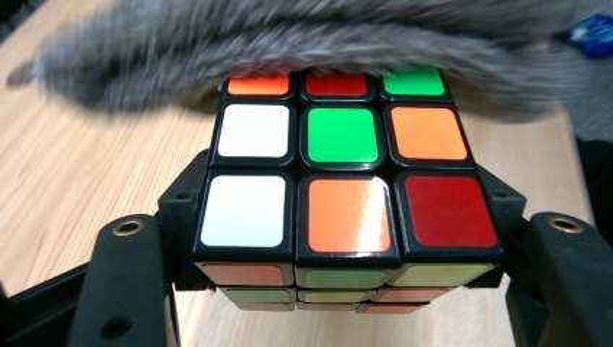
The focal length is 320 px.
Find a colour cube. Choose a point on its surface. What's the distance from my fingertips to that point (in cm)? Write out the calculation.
Where the fingertips would meet: pixel (334, 179), depth ≈ 11.2 cm
Colour cube: pixel (346, 227), depth ≈ 6.7 cm
Forward = object depth − fingertip depth = 6.7 − 11.2 = -4.5 cm
Right of the fingertips ≈ -0.1 cm
Down from the fingertips ≈ 1.0 cm
Distance = √(forward² + right² + down²) = √((-4.5)² + (-0.1)² + 1.0²) = 4.6 cm
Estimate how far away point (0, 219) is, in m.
0.245
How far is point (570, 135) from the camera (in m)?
0.206
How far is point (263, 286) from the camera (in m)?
0.079
